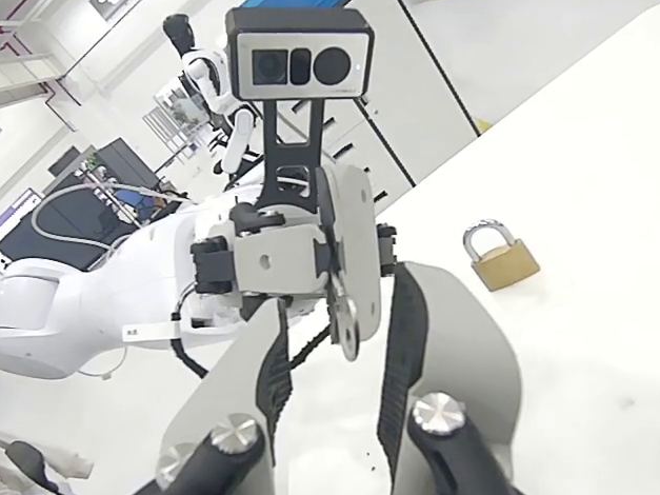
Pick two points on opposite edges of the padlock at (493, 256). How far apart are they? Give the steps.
Actual size ≈ 4.1 cm
Endpoints: (474, 269), (519, 239)
Size in pixels = √((519 − 474)² + (269 − 239)²) = 54 px
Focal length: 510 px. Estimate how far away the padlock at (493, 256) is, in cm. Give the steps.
Depth = focal length × actual size / size in pixels = 510 × 4.1 / 54 = 38.7 cm
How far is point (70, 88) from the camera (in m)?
5.682
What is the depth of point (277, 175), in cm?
27.8
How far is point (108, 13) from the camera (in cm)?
558.4
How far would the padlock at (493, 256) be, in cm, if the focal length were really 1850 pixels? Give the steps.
Depth = focal length × actual size / size in pixels = 1850 × 4.1 / 54 = 140.5 cm
